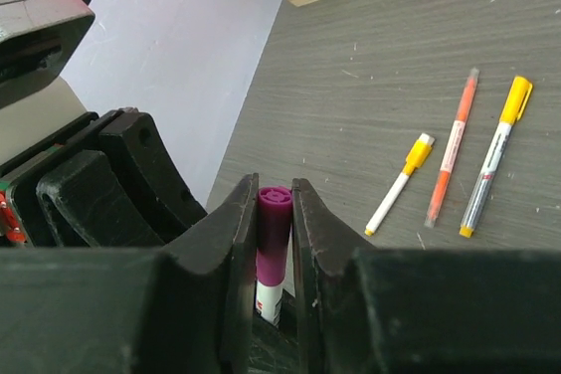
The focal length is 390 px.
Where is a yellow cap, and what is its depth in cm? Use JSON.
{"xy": [521, 86], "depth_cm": 31.2}
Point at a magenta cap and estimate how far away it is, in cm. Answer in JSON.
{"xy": [274, 199], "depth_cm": 12.6}
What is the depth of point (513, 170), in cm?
30.6
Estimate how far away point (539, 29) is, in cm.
32.7
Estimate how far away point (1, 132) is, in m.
0.13
